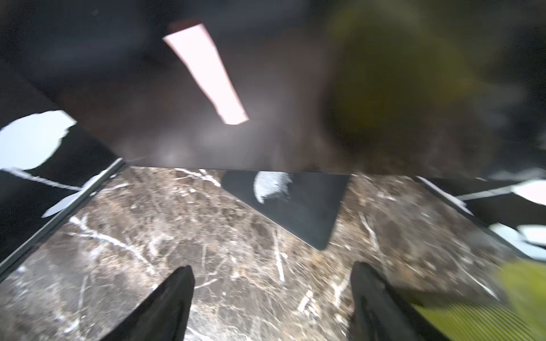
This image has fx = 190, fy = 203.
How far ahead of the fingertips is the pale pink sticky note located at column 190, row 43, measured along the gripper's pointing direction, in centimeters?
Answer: 6.6 cm.
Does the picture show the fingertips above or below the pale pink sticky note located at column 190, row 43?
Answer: Below.
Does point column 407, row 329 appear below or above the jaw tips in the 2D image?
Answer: Below.
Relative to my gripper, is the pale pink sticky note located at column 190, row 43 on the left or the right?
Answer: Left.
